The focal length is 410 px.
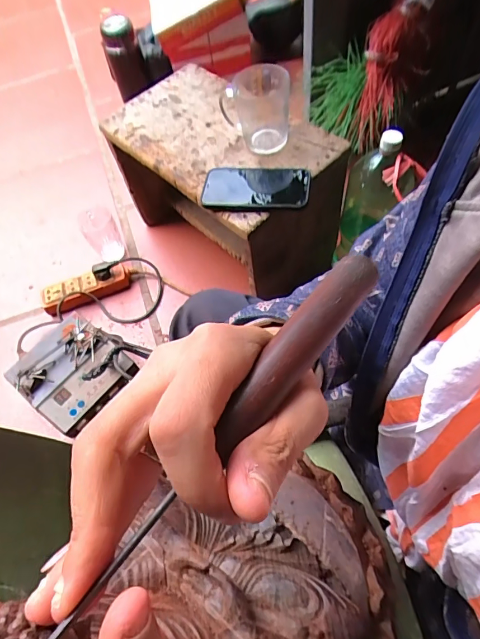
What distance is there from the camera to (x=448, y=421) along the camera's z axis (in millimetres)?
244

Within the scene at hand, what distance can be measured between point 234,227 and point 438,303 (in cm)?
40.9

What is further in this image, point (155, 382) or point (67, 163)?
point (67, 163)

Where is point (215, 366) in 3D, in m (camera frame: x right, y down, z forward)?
(-0.008, 0.016, 0.139)

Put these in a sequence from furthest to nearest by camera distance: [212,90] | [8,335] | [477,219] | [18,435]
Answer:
[8,335]
[212,90]
[18,435]
[477,219]

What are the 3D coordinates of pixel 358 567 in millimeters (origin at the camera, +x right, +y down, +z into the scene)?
(87, 182, 304)

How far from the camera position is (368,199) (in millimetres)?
708

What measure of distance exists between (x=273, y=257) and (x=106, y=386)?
385 mm

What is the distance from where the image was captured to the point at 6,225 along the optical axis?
0.985m

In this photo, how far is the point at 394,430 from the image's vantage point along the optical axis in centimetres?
30.9

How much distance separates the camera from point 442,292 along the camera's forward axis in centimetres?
24.1

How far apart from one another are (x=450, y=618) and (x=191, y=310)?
0.429 meters

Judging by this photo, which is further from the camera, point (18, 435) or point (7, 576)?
point (18, 435)

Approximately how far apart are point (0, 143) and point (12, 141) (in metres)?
0.035

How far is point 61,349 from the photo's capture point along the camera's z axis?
753mm

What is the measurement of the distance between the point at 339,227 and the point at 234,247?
20.7 centimetres

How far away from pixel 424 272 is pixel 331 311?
4.52 inches

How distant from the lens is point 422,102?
1.064 meters

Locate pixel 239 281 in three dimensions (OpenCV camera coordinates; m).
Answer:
(-0.001, -0.084, 0.903)

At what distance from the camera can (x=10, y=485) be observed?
32.9 cm

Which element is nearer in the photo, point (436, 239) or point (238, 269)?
point (436, 239)

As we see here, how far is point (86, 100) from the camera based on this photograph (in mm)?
1113

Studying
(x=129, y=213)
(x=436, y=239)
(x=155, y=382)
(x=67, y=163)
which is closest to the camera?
(x=155, y=382)
